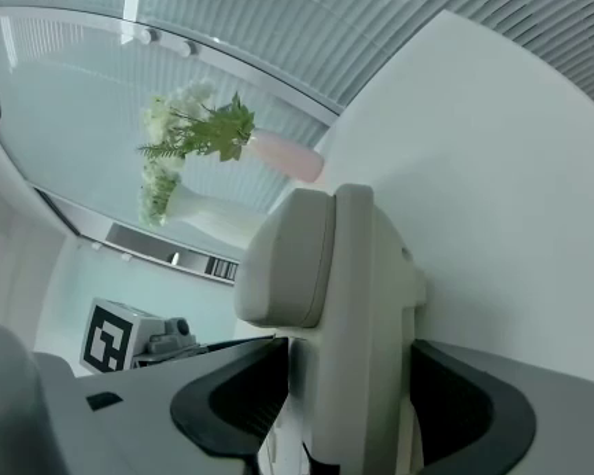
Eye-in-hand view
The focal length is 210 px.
distance camera to pixel (388, 282) - 0.083 m
viewer distance to pixel (401, 214) - 0.144 m
more distant of pixel (313, 168) / pixel (406, 118) - pixel (313, 168)
closer: pixel (206, 283) or pixel (443, 312) - pixel (443, 312)
camera depth of pixel (244, 131) - 0.291 m
